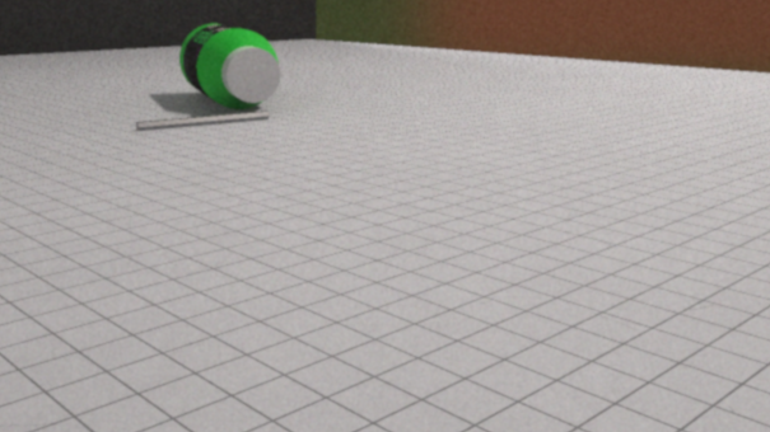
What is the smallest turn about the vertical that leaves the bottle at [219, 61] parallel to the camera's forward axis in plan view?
23 degrees
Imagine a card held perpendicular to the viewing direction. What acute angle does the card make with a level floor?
74 degrees
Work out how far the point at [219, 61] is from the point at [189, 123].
5 centimetres
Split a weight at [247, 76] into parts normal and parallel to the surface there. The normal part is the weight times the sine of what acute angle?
0 degrees
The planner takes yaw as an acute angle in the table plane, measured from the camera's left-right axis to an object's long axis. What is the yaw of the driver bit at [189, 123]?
34 degrees
